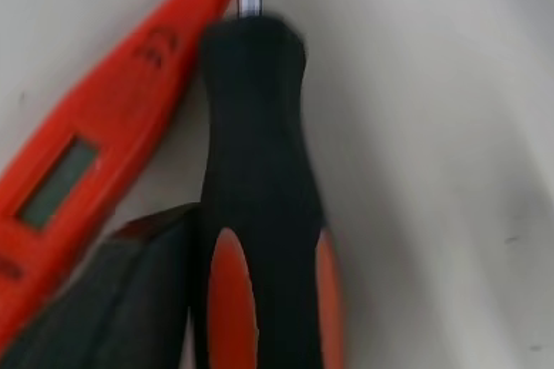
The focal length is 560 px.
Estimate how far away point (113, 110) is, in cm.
9.8
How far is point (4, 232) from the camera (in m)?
0.091
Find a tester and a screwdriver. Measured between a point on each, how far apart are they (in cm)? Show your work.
Tester: at (44, 193), depth ≈ 9.3 cm
Screwdriver: at (261, 277), depth ≈ 8.8 cm
Gap across the image ≈ 3.9 cm
Depth gap = 9.3 − 8.8 = 0.5 cm
Total distance = √(gap across the image² + depth gap²) = √(3.9² + 0.5²) = 3.9 cm
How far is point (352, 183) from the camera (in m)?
0.108
